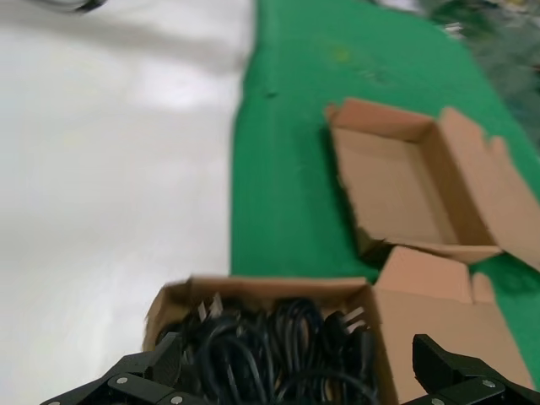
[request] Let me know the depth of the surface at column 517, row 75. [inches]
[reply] Roughly 128.7in.
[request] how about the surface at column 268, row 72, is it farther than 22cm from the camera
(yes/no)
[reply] Yes.
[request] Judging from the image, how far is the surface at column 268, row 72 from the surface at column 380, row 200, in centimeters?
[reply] Roughly 27.2cm.
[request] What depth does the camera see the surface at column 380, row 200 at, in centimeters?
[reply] Roughly 48.9cm.
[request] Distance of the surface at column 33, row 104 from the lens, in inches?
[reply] Roughly 15.9in.
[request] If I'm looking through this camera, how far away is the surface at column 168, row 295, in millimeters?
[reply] Roughly 299mm.
